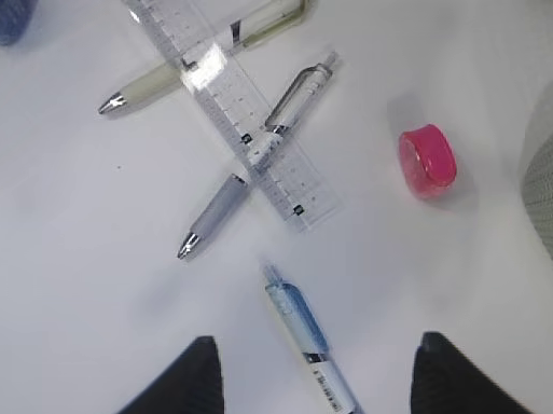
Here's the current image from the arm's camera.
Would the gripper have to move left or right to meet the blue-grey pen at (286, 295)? left
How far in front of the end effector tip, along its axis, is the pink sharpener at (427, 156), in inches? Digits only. 7
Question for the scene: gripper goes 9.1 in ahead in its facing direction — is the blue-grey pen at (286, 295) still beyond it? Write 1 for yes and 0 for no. 0
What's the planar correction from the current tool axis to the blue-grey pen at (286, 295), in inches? 1 to the left; 3 down
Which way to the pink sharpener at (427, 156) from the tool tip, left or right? right
